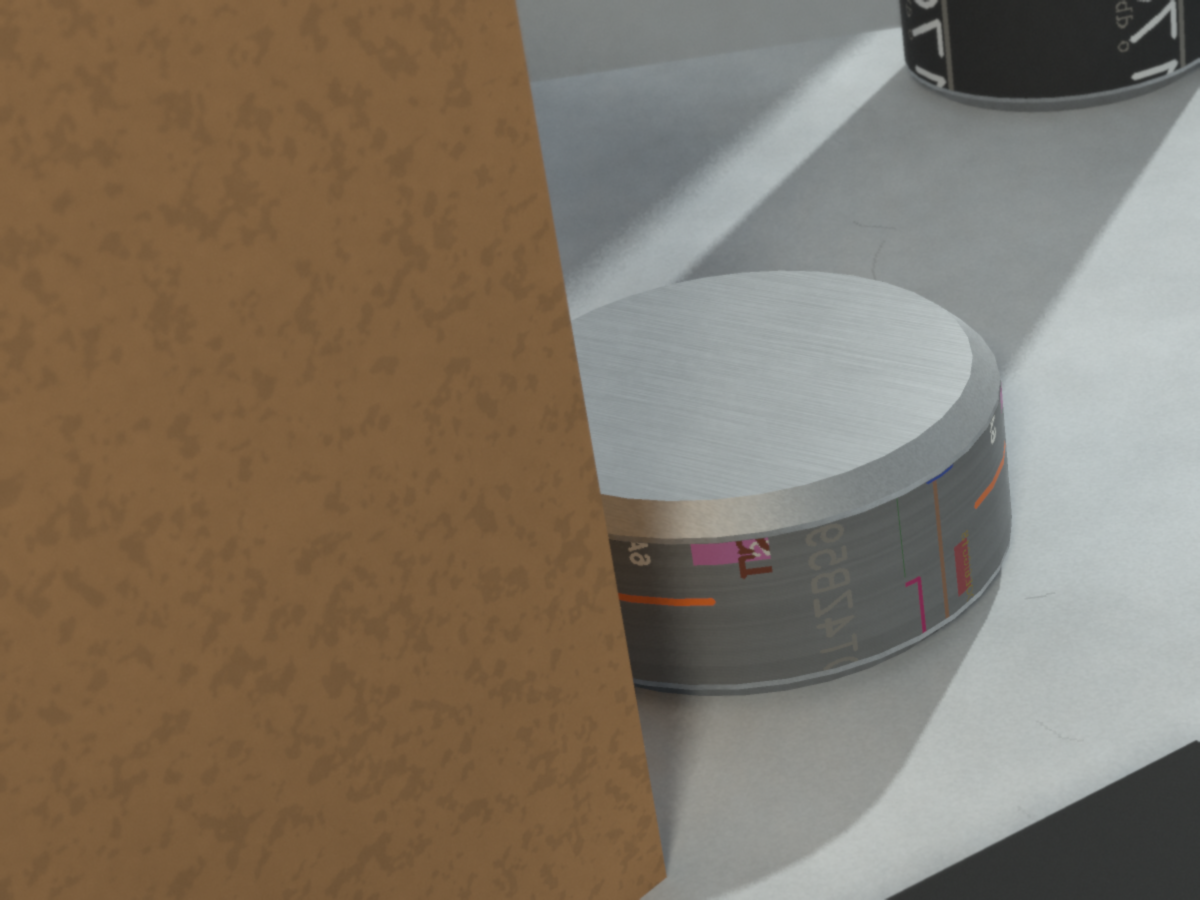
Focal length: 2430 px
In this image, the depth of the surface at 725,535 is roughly 35 cm.
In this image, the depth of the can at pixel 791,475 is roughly 36 cm.
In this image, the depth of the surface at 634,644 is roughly 37 cm.
